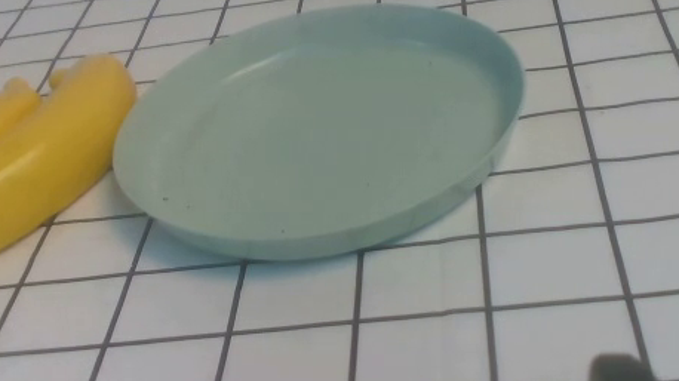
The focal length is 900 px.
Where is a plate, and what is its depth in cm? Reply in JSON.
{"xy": [319, 132], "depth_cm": 43.6}
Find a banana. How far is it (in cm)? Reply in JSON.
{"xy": [14, 184], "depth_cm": 39.9}
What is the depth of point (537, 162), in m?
0.395
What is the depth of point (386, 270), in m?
0.357
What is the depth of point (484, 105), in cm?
42.6
